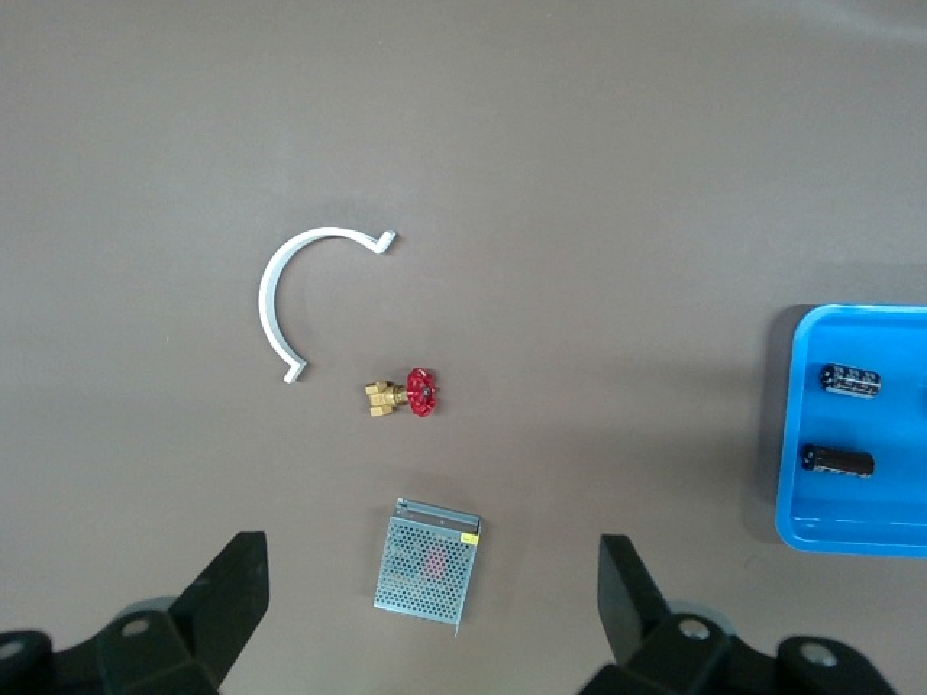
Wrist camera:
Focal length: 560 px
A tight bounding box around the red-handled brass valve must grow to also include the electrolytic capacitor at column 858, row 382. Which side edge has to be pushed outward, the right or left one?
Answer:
right
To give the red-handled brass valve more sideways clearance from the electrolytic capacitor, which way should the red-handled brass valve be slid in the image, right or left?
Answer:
left
